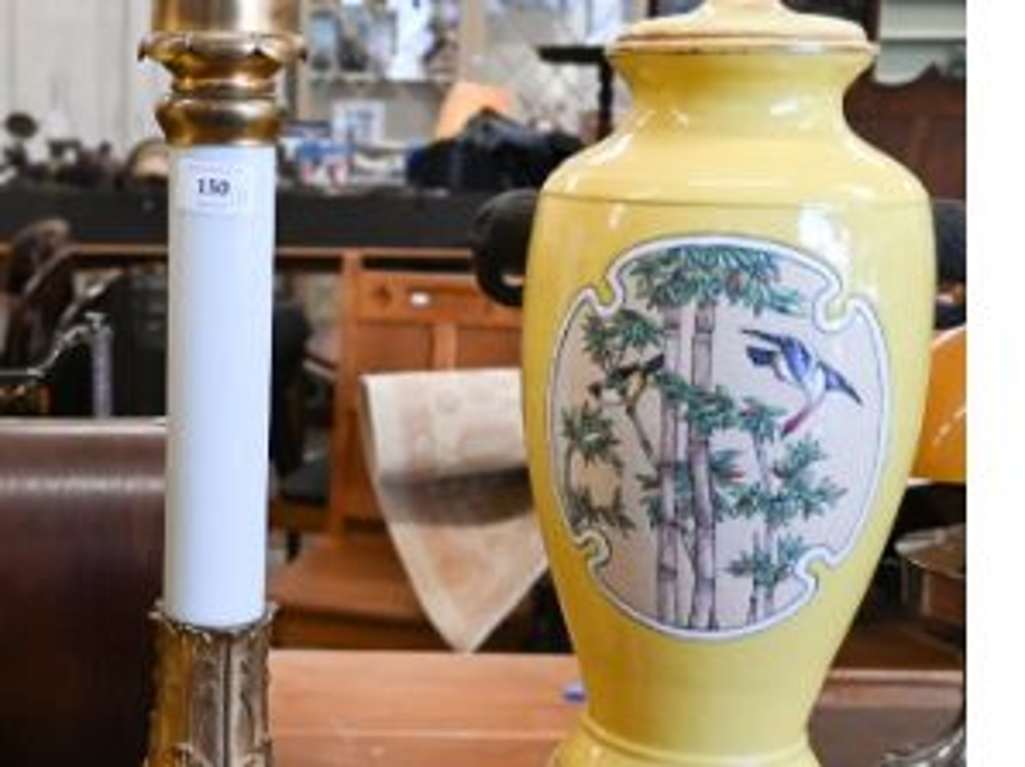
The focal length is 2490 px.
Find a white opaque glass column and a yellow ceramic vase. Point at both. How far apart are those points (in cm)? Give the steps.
White opaque glass column: at (218, 383), depth ≈ 102.1 cm
Yellow ceramic vase: at (717, 541), depth ≈ 95.1 cm
Gap in the image plane ≈ 20.1 cm
Depth gap = 102.1 - 95.1 = 7.0 cm
Total distance = sqrt(gap in the image plane^2 + depth gap^2) = sqrt(20.1^2 + 7.0^2) = 21.3 cm
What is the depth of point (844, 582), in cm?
96.7
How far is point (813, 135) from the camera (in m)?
0.951
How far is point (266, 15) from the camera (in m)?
1.001
